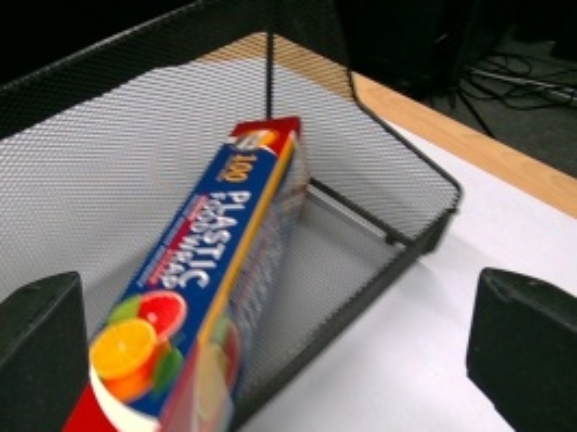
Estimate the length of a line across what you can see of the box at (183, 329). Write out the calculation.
Real span: about 6.9 cm
Opposite edges: (118, 301), (248, 357)
Apparent span = sqrt((248 - 118)^2 + (357 - 301)^2) = 142 px
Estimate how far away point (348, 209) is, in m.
0.383
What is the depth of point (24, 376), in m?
0.070
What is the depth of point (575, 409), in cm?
7.1
